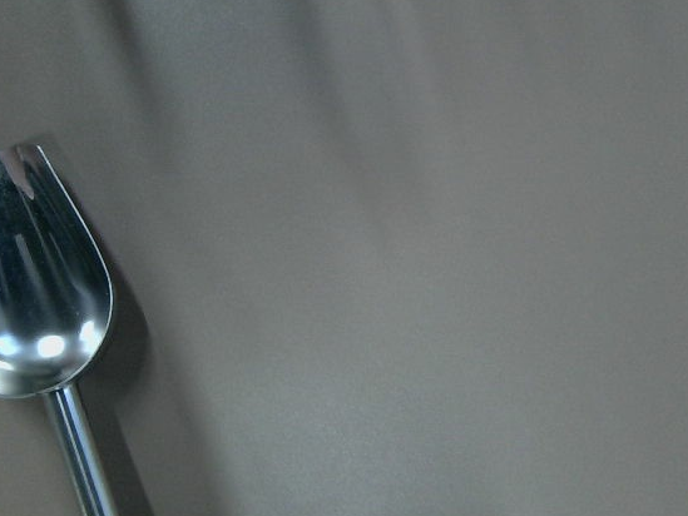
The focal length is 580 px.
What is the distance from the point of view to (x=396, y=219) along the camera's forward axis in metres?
0.371

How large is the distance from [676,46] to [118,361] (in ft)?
1.347

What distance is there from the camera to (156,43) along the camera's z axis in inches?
13.97

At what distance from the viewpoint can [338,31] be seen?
14.33 inches

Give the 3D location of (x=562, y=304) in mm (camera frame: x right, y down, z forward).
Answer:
(142, 31, 382)

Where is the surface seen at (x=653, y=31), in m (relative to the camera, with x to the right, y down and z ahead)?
(0.200, -0.146, 0.380)

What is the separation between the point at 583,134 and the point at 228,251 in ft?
0.786

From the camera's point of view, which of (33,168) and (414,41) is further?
(414,41)

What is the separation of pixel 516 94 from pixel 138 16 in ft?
0.793

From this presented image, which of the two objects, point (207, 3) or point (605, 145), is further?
point (605, 145)

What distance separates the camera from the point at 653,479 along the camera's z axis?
0.392 m

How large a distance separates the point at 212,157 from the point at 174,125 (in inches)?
1.18

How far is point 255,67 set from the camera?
14.19 inches

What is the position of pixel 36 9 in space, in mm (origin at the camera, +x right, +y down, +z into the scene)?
(-188, -152, 348)

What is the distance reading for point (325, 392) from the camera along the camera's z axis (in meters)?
0.372

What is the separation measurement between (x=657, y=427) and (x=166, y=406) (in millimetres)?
323

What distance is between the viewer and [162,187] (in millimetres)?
358

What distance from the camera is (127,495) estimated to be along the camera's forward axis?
363 mm

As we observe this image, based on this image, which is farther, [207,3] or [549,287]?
[549,287]

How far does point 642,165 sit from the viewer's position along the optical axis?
1.257 feet

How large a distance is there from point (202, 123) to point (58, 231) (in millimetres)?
107
